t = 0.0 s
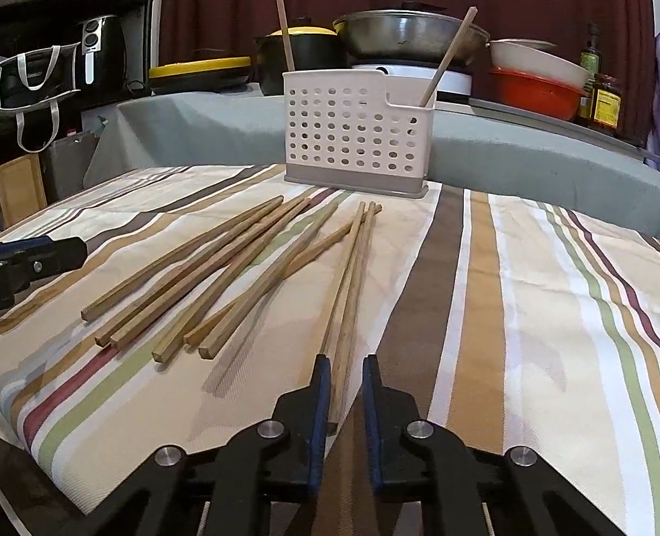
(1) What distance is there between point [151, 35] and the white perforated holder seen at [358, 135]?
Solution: The distance is about 45.3 inches.
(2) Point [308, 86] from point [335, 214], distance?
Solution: ~6.9 inches
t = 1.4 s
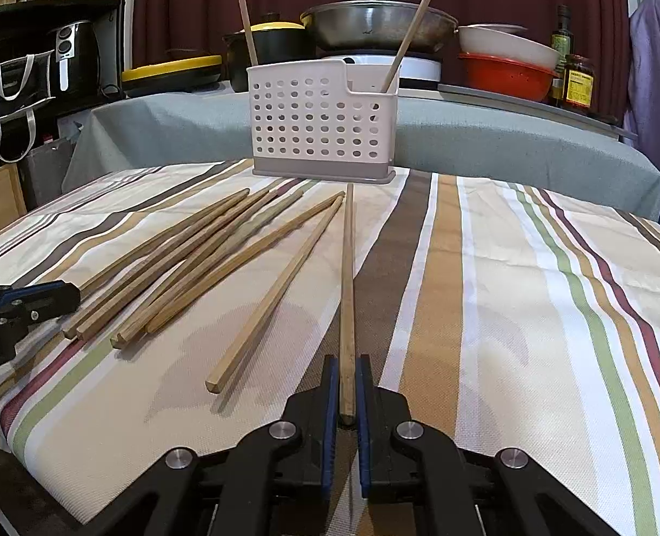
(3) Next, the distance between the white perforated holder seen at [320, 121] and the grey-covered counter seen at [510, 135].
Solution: About 11.6 inches apart.
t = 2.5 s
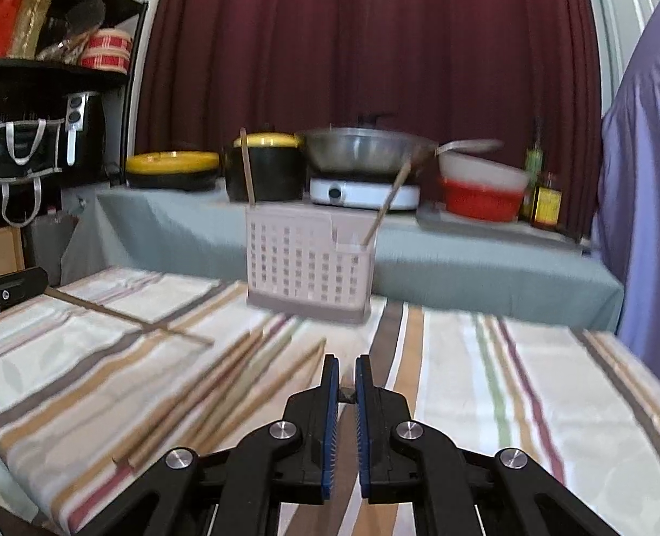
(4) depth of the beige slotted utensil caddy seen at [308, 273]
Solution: About 17.8 inches.
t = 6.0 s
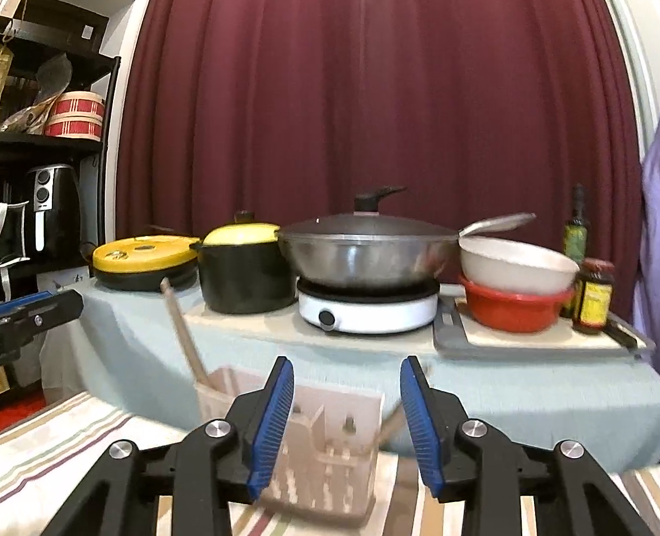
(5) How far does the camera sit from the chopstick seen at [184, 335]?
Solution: Roughly 11.3 inches from the viewpoint.
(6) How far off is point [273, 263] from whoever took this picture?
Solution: Roughly 25.6 inches from the viewpoint.
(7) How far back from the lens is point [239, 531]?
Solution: Somewhere near 10.1 inches.
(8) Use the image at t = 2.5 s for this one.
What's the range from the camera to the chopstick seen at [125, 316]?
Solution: It's about 16.5 inches away.
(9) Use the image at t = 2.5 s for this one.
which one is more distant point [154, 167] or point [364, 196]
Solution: The farther one is point [154, 167].
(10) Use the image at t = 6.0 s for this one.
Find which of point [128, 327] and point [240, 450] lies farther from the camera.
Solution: Point [128, 327] is further.
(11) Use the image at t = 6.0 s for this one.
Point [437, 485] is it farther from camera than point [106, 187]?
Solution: nope
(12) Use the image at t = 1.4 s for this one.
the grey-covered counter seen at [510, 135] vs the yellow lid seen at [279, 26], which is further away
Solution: I'd go with the yellow lid.
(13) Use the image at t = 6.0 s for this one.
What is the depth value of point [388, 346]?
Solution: The camera is 19.7 inches from point [388, 346].
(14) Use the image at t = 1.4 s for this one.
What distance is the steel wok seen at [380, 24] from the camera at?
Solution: It's 18.5 inches away.
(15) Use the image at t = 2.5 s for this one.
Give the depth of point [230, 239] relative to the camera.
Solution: Depth: 26.2 inches.
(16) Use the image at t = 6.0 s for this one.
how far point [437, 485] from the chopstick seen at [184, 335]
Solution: It's about 10.9 inches.
